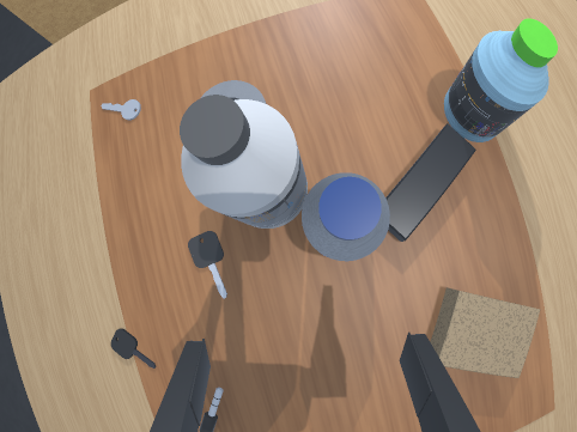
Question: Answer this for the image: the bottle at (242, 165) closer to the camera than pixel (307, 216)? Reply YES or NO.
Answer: YES

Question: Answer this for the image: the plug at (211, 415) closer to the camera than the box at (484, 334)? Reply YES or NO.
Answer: NO

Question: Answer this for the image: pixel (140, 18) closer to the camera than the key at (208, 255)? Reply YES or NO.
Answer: NO

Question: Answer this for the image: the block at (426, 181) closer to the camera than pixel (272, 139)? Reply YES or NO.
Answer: NO

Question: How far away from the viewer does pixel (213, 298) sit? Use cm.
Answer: 28.6 centimeters

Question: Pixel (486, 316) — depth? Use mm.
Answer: 228 millimeters

